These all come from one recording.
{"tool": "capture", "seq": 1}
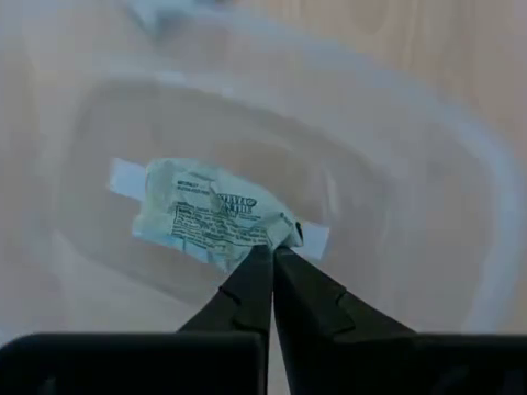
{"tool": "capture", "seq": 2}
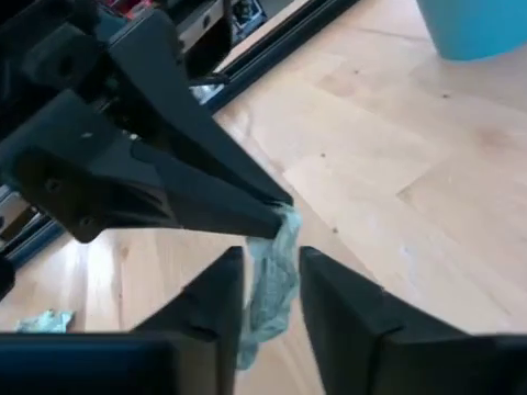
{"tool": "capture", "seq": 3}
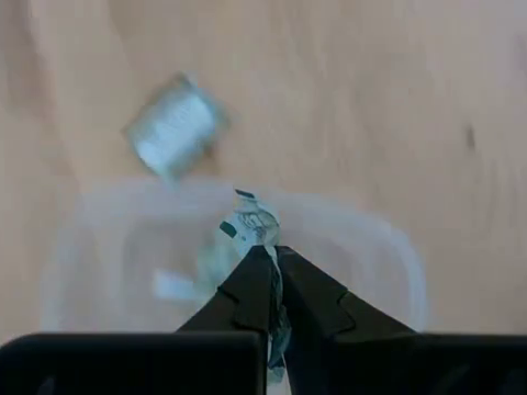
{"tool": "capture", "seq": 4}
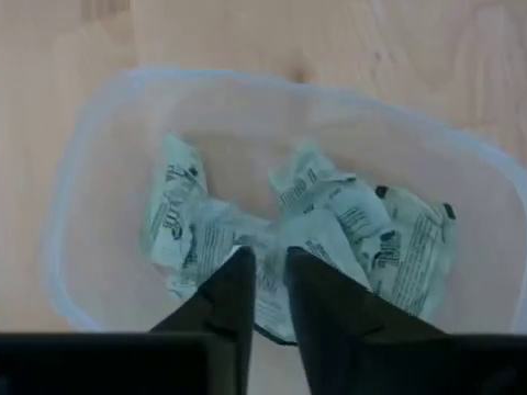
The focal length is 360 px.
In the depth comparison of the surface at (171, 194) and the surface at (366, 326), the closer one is the surface at (366, 326).
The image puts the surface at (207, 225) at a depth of 129 millimeters.
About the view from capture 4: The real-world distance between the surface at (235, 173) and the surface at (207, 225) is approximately 29 millimeters.
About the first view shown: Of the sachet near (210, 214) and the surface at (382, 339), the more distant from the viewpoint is the sachet near (210, 214).
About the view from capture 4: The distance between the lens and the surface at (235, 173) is 147 millimeters.
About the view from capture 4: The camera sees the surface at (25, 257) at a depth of 164 millimeters.
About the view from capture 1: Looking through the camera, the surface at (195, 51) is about 117 millimeters away.
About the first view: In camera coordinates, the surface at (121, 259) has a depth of 121 millimeters.
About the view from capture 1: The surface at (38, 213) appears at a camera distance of 119 millimeters.
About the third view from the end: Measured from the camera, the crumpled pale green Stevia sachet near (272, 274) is 102 millimeters away.
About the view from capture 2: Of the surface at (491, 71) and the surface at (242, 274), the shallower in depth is the surface at (242, 274).
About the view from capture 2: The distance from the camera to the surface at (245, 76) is 481 millimeters.
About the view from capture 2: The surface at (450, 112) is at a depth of 265 millimeters.
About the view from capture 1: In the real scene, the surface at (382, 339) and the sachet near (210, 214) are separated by 72 millimeters, point to point.
